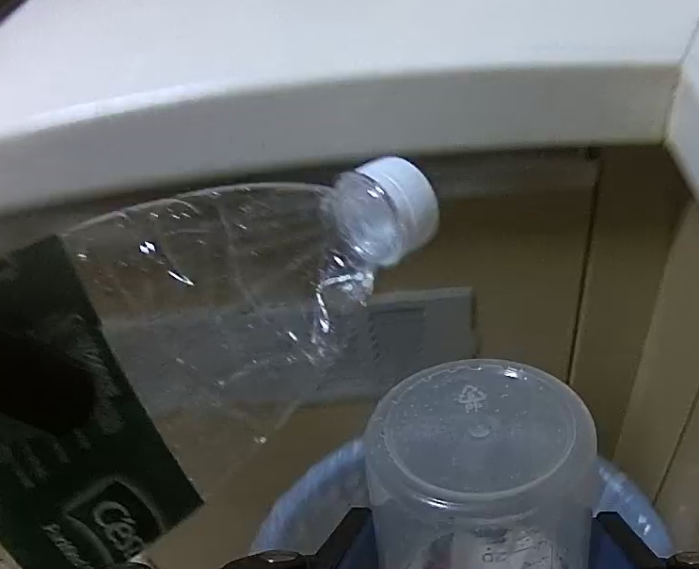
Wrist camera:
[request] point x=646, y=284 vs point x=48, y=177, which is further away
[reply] Point x=646, y=284 lies farther out.
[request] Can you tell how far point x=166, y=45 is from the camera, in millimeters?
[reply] Looks like 314mm.
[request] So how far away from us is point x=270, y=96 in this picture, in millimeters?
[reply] About 267mm.
